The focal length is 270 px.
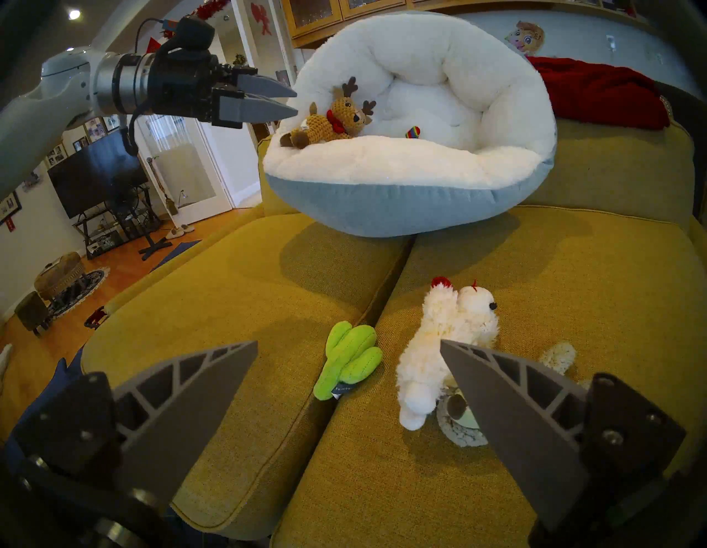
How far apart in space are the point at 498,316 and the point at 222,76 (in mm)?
447

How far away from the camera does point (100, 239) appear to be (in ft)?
11.198

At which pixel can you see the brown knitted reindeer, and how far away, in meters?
(336, 118), 0.481 meters

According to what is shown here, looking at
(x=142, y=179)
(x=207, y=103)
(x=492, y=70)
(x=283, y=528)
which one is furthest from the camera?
(x=142, y=179)

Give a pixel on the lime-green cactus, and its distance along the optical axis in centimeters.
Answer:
[350,359], 31.5 centimeters

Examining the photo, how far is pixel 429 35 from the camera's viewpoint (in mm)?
393

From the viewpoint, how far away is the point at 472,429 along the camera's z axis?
0.195 meters

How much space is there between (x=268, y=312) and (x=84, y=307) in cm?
303.9

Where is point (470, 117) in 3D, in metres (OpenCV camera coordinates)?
(0.257, -0.325, 0.526)

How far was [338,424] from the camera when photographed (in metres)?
0.276

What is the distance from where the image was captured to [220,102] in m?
0.248

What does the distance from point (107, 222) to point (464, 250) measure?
16.164ft

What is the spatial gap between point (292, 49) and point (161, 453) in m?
2.589

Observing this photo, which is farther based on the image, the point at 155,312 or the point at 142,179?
the point at 142,179

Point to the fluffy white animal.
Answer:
[444, 332]

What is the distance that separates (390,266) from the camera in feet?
1.664

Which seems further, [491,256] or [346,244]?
[346,244]

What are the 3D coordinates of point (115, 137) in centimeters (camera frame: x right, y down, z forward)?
(-302.2, -173.9, 289.2)

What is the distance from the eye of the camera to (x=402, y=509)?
0.190 m

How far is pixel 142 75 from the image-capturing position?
0.229 metres
